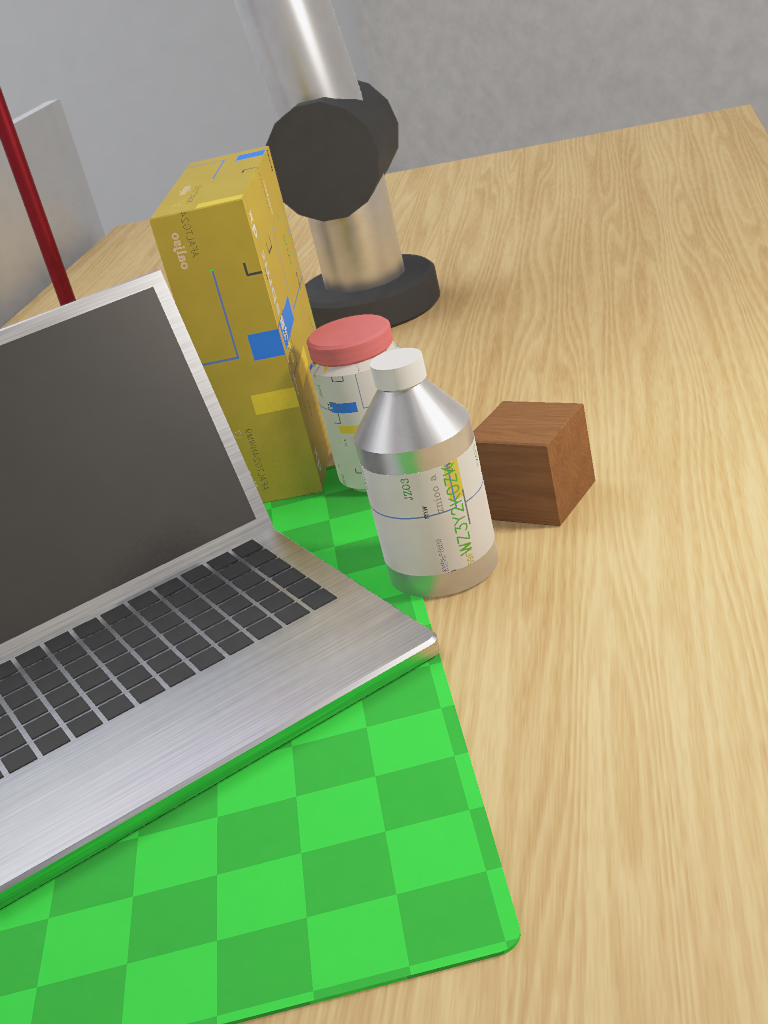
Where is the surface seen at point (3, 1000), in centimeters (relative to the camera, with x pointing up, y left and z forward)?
(-20.7, 16.1, 51.4)

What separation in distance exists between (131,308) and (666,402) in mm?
385

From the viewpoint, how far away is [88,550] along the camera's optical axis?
763mm

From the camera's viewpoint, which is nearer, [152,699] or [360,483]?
[152,699]

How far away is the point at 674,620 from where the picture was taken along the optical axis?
0.647 m

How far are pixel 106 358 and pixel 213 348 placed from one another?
81 millimetres

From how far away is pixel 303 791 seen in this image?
58.9 centimetres

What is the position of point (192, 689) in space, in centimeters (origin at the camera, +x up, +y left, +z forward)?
(-9.7, 10.5, 66.6)

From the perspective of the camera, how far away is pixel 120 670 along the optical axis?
27.45 inches

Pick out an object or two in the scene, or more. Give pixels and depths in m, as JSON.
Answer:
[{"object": "cube", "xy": [535, 461], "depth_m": 0.743}]

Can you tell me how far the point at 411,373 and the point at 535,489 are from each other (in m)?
0.130

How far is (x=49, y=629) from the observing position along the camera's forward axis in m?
0.752

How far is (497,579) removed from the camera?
0.722 m

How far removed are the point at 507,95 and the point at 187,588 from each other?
4125 mm

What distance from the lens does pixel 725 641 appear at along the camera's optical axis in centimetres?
62.2

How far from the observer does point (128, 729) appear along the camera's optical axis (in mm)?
646

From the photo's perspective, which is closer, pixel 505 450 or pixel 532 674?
pixel 532 674
